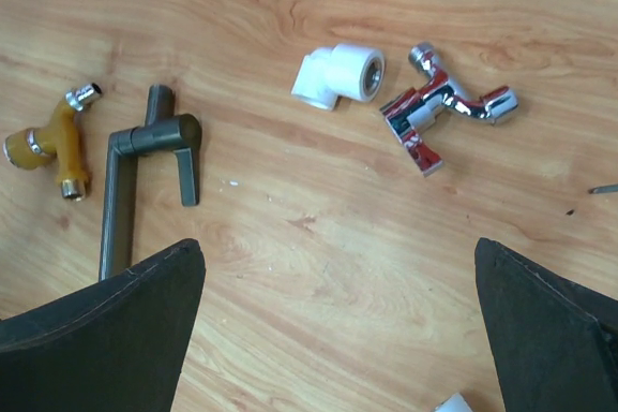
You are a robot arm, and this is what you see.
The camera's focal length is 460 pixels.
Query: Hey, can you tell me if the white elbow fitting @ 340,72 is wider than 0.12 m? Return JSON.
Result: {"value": false}
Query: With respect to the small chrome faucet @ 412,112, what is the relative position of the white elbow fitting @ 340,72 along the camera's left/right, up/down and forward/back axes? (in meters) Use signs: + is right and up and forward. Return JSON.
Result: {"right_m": -0.049, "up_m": 0.030, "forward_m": 0.014}
